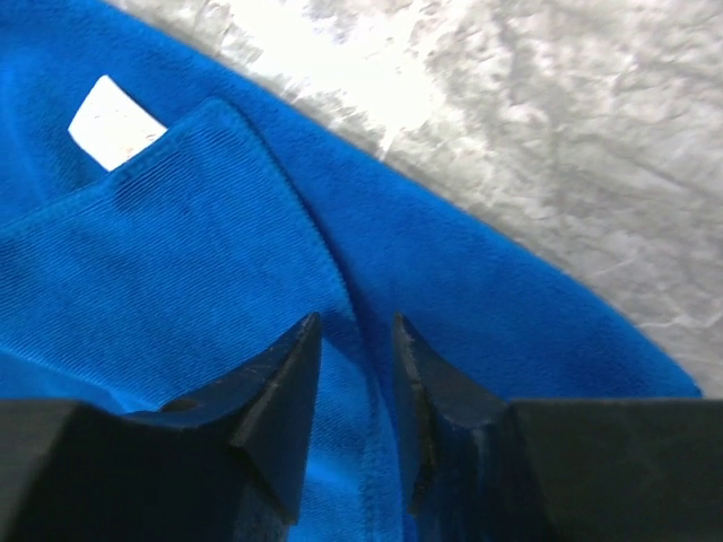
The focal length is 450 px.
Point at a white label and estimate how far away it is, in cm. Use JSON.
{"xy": [111, 129], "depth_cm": 16.0}
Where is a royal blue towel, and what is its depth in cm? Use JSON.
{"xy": [154, 271], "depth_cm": 16.3}
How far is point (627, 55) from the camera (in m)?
0.127
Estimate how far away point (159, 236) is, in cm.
16.1
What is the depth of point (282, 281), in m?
0.159
